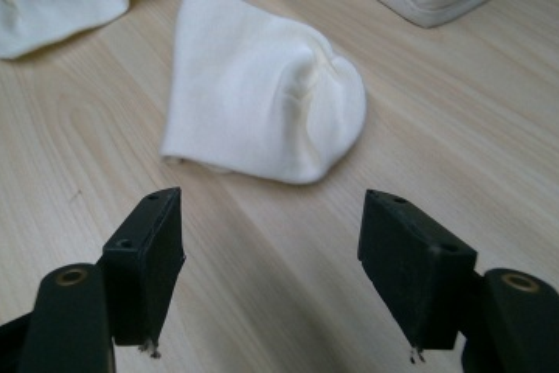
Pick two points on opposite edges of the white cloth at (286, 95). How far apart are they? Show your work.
True size ~ 8.5 cm
Endpoints: (175, 74), (364, 111)
Size in the image = sqrt((364 - 175)**2 + (111 - 74)**2) = 193 px
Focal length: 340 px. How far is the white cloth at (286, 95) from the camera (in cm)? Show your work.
Depth = focal length * true size / size in the image = 340 * 8.5 / 193 = 15.0 cm
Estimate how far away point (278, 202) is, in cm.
14.3
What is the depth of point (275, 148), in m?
0.138
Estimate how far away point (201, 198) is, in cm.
14.8
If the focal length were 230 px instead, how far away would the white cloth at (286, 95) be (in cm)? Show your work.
Depth = focal length * true size / size in the image = 230 * 8.5 / 193 = 10.1 cm
